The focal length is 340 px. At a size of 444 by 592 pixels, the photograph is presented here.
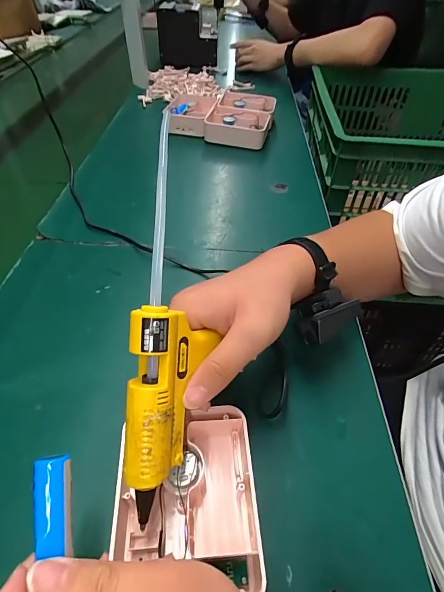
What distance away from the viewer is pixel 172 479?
0.251 metres

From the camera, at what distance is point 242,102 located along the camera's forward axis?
0.781 m

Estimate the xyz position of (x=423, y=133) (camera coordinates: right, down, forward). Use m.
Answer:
(0.579, -0.467, 0.983)

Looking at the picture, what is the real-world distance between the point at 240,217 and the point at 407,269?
10.29 inches

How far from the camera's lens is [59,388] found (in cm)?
33.8

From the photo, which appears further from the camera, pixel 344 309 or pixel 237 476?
pixel 344 309

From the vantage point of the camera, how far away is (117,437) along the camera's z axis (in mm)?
314

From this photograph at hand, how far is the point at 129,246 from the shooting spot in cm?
48.9

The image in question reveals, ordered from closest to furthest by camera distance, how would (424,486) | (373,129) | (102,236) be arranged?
1. (424,486)
2. (102,236)
3. (373,129)

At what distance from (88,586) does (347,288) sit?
353mm

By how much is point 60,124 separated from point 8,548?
93.2cm

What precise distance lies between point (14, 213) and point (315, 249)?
2.310 ft

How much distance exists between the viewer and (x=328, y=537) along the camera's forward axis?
0.266 metres

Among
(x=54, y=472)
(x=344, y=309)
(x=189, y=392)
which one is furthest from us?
(x=344, y=309)

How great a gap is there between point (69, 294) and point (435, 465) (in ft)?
1.550

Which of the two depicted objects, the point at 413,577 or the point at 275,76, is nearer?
the point at 413,577

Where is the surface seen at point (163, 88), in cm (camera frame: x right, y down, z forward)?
(-15.6, -55.6, 91.5)

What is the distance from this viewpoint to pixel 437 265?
37.3 cm

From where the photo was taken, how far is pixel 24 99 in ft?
3.638

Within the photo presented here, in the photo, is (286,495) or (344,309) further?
(344,309)

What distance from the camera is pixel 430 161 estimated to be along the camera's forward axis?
605mm

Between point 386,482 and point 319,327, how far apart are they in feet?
0.483

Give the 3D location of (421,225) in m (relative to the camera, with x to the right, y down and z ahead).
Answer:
(0.205, -0.073, 0.351)
